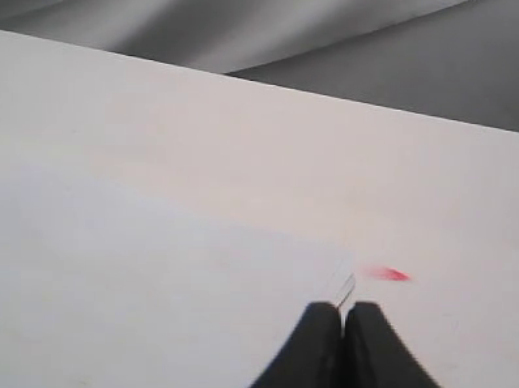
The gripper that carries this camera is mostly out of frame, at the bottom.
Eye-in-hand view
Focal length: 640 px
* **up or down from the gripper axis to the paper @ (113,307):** down
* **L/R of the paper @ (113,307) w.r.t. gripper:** left
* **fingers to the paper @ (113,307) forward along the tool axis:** 11.1 inches
